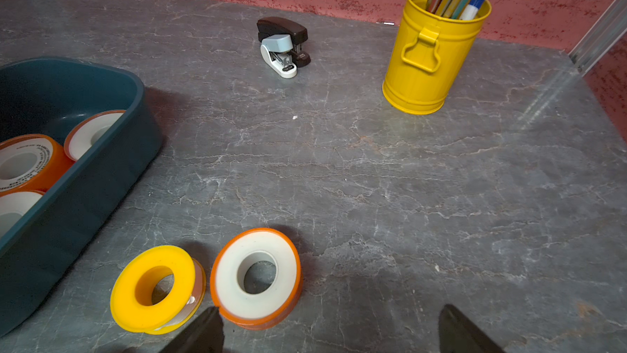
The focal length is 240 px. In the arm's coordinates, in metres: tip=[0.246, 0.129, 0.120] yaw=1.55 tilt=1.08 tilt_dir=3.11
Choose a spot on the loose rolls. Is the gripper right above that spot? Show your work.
Loose rolls: pixel (255, 275)
Going straight down, the gripper lands at: (325, 342)
Gap right in the image ≈ -0.064 m
Gap up in the image ≈ 0.047 m
Image right, in the arm's axes = (cos(yaw), sin(yaw)) = (cos(1.55), sin(1.55)) = (0.021, 1.000)
Image up, in the arm's axes = (-sin(yaw), cos(yaw)) = (-1.000, 0.021)
Move = gap right × image right + gap up × image up = -0.064 × (0.021, 1.000) + 0.047 × (-1.000, 0.021) = (-0.048, -0.063) m
New position = tip + move = (0.246, 0.129) + (-0.048, -0.063) = (0.198, 0.066) m
Length of the move = √((-0.048)² + (-0.063)²) = 0.079 m
Lined up (within 0.02 m)? 0.079 ≥ 0.02, so no
